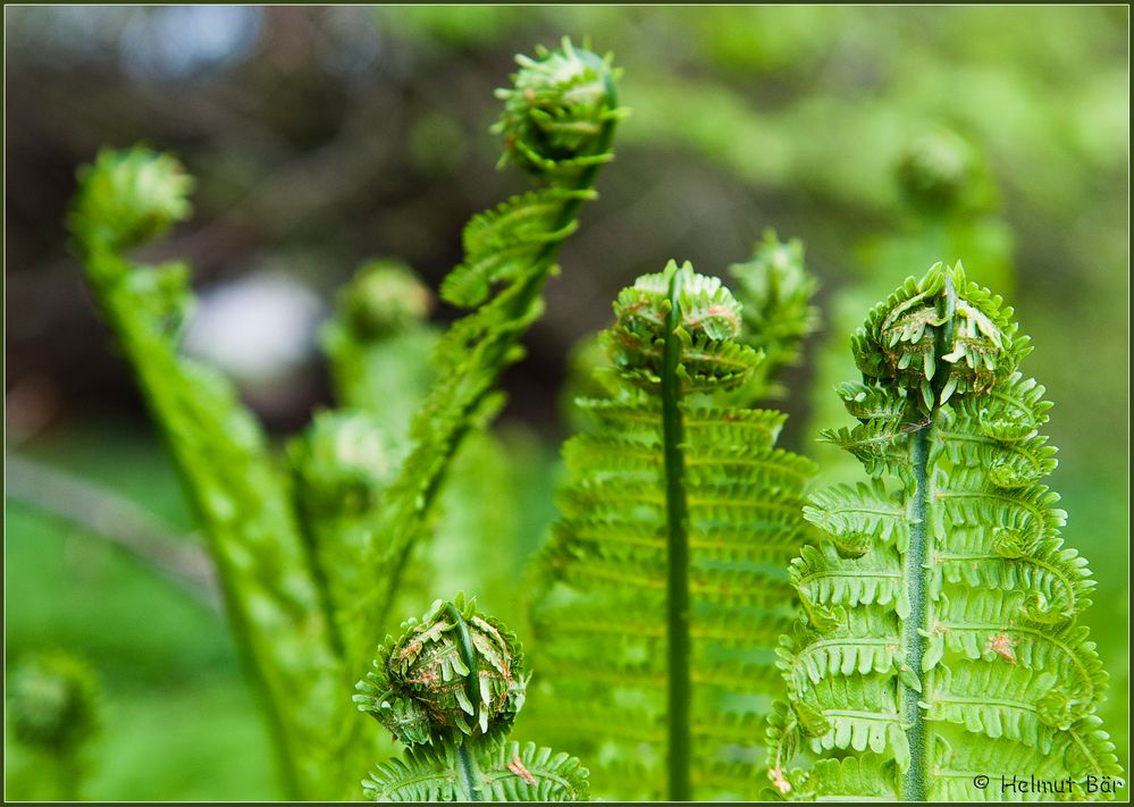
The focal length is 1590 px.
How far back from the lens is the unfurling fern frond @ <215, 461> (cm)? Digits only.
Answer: 50.9
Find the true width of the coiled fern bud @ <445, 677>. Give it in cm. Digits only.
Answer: 3.5
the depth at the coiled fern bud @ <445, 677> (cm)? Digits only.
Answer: 31.5
